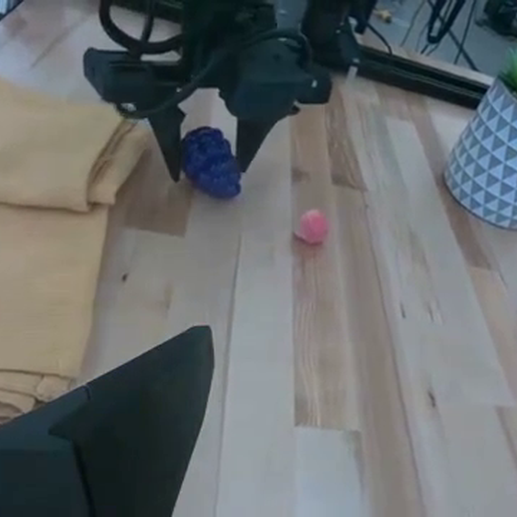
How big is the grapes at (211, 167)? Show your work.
True size ≈ 5.6 cm
Edges: (211, 128), (211, 196)
Apparent size = 196 − 128 = 68 px
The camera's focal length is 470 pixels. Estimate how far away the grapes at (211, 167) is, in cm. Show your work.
Distance = focal length × true size / apparent size = 470 × 5.6 / 68 = 38.7 cm
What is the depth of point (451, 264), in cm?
45.1
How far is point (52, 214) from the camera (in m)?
0.328
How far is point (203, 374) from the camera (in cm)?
9.8
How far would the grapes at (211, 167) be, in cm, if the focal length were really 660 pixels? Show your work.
Distance = focal length × true size / apparent size = 660 × 5.6 / 68 = 54.4 cm
